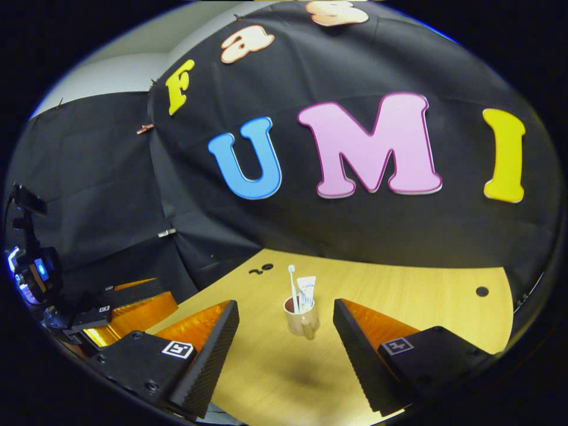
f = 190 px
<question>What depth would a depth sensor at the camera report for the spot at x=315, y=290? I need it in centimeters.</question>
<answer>approximately 58.4 centimetres</answer>
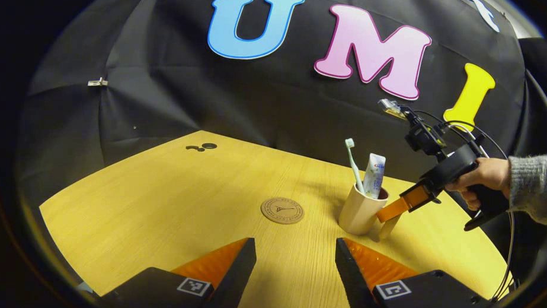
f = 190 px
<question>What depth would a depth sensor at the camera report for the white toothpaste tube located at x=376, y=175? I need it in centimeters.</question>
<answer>approximately 31.6 centimetres</answer>
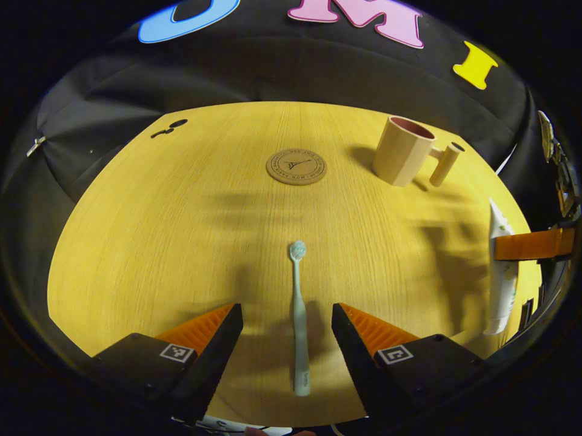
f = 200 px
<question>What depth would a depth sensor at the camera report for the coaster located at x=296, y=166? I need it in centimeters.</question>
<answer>approximately 30.1 centimetres</answer>
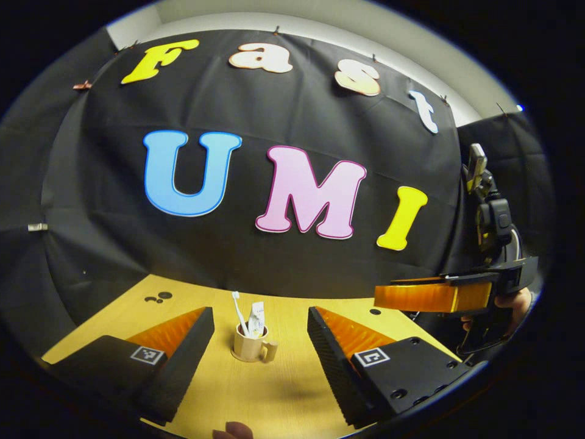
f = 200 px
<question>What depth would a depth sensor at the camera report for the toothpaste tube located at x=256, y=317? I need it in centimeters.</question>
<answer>approximately 39.9 centimetres</answer>
